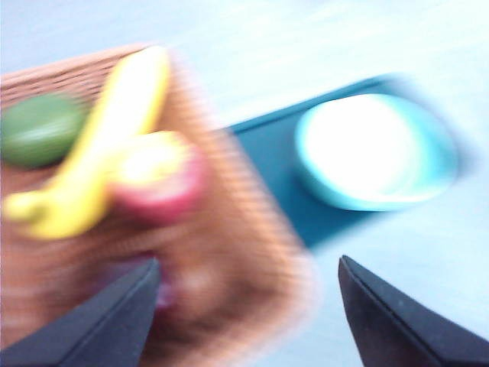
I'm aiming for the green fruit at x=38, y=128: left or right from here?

left

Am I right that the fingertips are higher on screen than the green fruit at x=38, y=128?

no

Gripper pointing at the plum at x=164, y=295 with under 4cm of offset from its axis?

no

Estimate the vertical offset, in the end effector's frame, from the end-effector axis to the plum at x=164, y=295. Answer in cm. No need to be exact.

down 8cm

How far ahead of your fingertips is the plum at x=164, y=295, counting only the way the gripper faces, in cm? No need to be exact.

9cm

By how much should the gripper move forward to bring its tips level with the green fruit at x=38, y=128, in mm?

180mm

